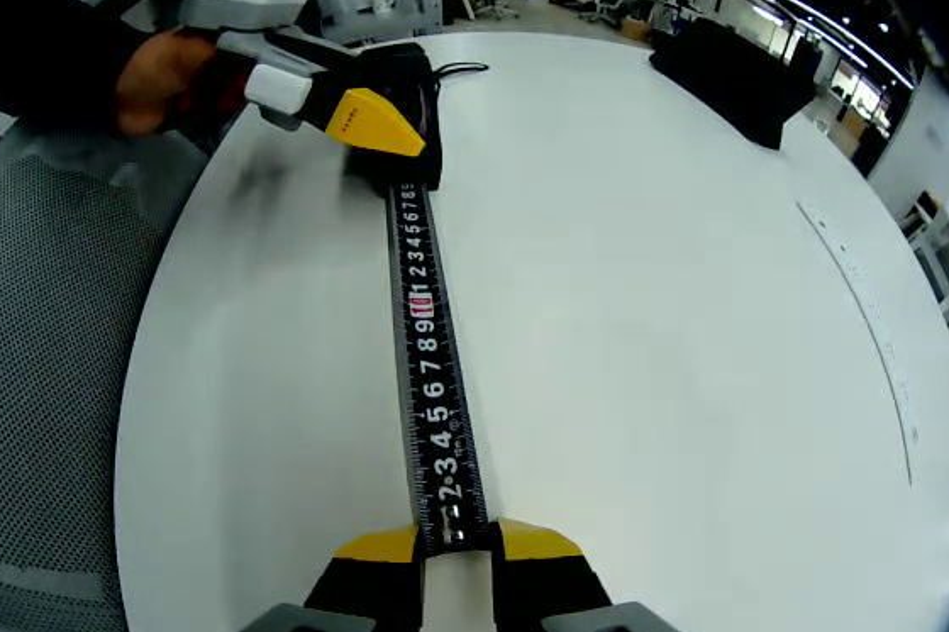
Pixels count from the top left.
- the tape measure near (x=439, y=443) est. width (mm): 23
- depth of the tape measure near (x=439, y=443) (mm): 126
